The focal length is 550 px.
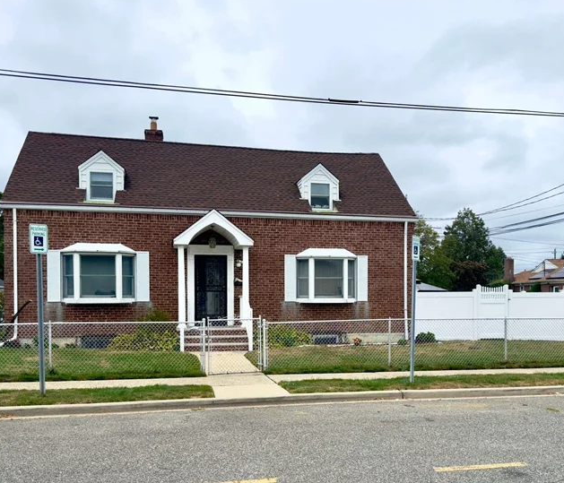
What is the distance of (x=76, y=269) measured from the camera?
1581 centimetres

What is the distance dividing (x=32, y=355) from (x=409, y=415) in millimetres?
9636

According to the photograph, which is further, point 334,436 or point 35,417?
point 35,417

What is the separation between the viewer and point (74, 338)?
624 inches

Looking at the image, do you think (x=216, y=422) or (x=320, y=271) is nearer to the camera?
(x=216, y=422)

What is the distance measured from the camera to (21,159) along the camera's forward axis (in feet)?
56.6

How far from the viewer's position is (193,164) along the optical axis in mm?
18958

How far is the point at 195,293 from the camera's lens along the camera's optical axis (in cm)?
1709

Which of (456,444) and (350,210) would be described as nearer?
(456,444)

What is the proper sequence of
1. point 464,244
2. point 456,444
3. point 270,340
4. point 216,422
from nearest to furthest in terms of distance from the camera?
point 456,444, point 216,422, point 270,340, point 464,244

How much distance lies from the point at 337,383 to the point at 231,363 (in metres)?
3.39

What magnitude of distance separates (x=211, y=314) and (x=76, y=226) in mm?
4844

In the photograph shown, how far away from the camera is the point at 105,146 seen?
18518 millimetres

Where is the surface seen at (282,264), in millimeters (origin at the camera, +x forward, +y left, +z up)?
(17585, -1, -752)

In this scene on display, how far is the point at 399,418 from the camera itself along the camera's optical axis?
790 cm

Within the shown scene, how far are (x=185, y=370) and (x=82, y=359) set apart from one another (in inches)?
112

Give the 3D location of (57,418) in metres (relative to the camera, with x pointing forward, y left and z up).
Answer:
(8.09, 3.32, -2.62)

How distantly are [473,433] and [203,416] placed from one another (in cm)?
384

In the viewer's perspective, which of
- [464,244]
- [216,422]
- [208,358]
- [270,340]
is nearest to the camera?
[216,422]

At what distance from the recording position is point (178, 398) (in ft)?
29.3

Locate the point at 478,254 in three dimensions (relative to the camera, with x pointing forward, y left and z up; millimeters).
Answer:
(65321, -23597, -1617)

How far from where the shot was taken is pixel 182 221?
55.8ft

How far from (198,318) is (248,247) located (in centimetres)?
277
